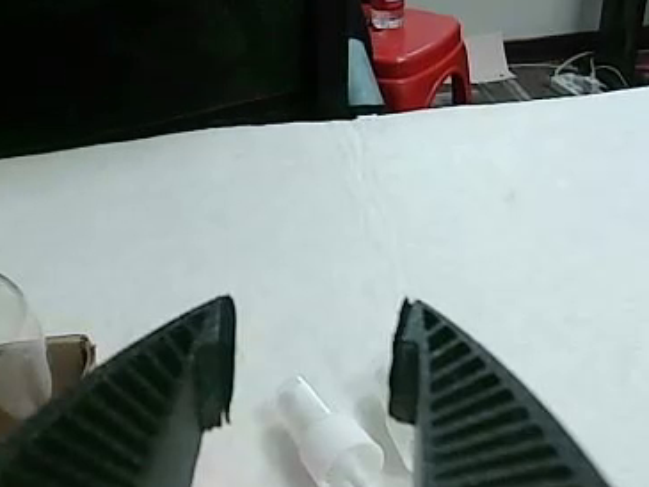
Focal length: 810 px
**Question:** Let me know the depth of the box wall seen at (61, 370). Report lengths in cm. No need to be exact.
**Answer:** approximately 25 centimeters

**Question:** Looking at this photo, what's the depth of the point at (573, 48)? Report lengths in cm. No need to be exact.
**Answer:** approximately 177 centimeters

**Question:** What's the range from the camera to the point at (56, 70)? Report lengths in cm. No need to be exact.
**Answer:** approximately 57 centimeters

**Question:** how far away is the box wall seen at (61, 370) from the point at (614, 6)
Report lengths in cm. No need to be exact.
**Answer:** approximately 161 centimeters

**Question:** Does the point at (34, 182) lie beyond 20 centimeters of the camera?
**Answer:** yes

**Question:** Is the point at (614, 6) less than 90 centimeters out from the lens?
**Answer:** no

